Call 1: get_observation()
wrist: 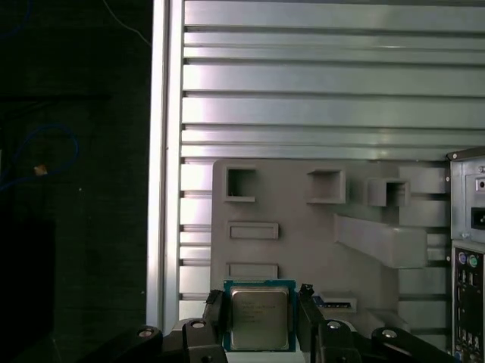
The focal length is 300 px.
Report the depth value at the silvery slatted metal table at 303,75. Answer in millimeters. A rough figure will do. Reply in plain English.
The camera's distance to the silvery slatted metal table at 303,75 comes out to 360 mm.
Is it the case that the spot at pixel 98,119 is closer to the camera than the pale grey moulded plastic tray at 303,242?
No.
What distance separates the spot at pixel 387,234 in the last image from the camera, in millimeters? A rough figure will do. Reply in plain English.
Measured from the camera, the spot at pixel 387,234 in the last image is 212 mm away.
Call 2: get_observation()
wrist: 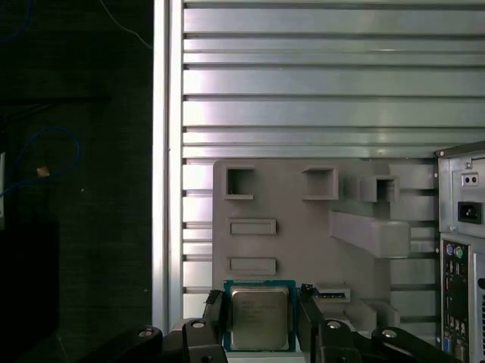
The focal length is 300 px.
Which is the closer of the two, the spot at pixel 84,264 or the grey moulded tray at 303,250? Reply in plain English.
Depth-wise, of the spot at pixel 84,264 and the grey moulded tray at 303,250, the nearer is the grey moulded tray at 303,250.
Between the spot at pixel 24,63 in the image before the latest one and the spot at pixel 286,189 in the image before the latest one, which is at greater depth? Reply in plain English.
Between the spot at pixel 24,63 in the image before the latest one and the spot at pixel 286,189 in the image before the latest one, the greater distance from the camera belongs to the spot at pixel 24,63 in the image before the latest one.
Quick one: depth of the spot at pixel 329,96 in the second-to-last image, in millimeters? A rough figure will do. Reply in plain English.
Measured from the camera, the spot at pixel 329,96 in the second-to-last image is 360 mm away.
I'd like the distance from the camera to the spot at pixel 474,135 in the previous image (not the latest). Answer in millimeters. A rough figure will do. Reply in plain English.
Looking through the camera, the spot at pixel 474,135 in the previous image (not the latest) is about 358 mm away.
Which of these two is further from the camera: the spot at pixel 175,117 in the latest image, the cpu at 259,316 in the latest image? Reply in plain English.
When the spot at pixel 175,117 in the latest image and the cpu at 259,316 in the latest image are compared by camera distance, the farther is the spot at pixel 175,117 in the latest image.
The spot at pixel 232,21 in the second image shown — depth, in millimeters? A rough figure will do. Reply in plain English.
Judging by eye, the spot at pixel 232,21 in the second image shown is 380 mm from the camera.
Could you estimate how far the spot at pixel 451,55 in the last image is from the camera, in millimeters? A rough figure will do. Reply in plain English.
The spot at pixel 451,55 in the last image is at a depth of 380 mm.
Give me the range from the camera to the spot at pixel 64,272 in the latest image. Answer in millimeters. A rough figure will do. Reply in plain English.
Along the camera's viewing axis, the spot at pixel 64,272 in the latest image is 1199 mm out.
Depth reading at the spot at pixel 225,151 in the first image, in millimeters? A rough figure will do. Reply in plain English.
The scene depth at the spot at pixel 225,151 in the first image is 358 mm.
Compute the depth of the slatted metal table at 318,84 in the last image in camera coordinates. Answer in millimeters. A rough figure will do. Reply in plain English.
Along the camera's viewing axis, the slatted metal table at 318,84 in the last image is 379 mm out.
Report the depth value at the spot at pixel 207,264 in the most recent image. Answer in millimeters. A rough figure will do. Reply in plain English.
The z-distance from the camera to the spot at pixel 207,264 in the most recent image is 372 mm.
